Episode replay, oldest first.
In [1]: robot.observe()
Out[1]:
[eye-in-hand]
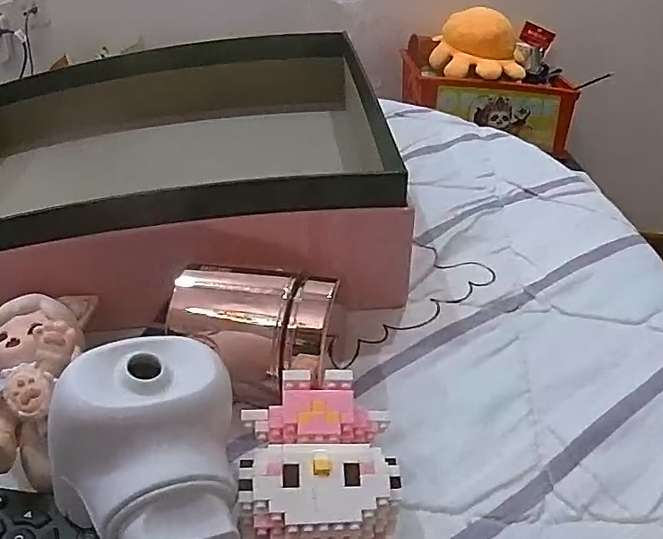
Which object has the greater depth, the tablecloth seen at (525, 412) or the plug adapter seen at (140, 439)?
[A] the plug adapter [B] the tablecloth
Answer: B
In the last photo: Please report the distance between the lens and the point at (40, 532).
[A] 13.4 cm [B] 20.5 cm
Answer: A
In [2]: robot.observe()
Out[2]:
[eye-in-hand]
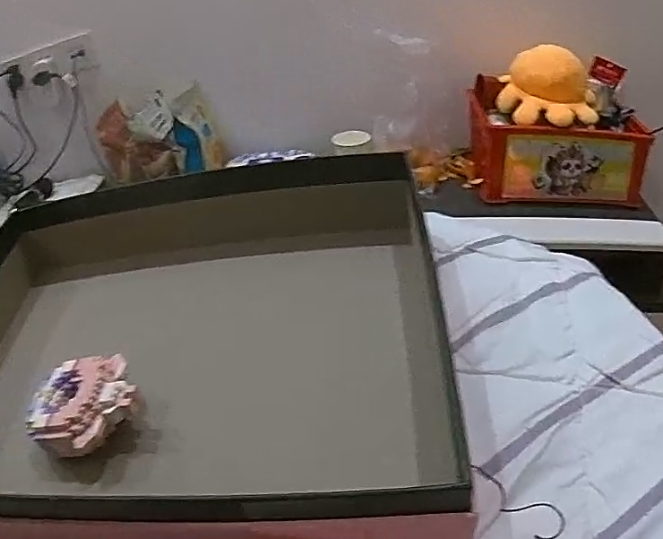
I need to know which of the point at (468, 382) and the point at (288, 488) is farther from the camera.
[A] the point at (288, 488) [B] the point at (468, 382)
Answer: B
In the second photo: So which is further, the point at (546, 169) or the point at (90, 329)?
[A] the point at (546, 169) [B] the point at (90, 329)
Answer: A
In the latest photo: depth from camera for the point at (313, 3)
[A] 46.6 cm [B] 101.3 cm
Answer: B
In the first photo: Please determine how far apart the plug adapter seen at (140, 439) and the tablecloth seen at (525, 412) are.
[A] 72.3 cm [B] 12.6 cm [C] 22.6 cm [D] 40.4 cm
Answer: B
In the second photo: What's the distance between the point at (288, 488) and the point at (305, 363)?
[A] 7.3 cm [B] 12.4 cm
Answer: A
